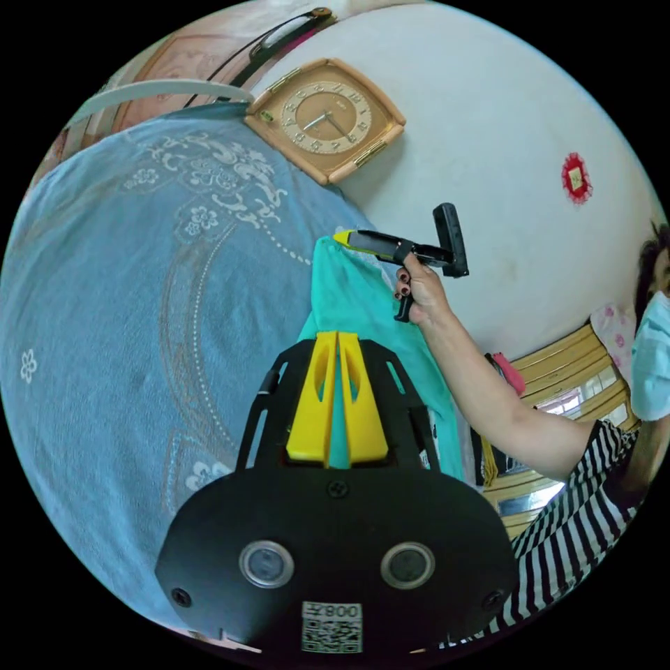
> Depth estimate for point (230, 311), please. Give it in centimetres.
About 19.9 centimetres.
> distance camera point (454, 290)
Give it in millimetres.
About 1071 millimetres.
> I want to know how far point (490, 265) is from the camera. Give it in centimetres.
About 88.6 centimetres.
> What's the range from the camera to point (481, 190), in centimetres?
About 58.3 centimetres.
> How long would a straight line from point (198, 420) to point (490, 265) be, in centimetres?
About 135.1 centimetres.
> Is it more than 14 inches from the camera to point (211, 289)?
Nope.
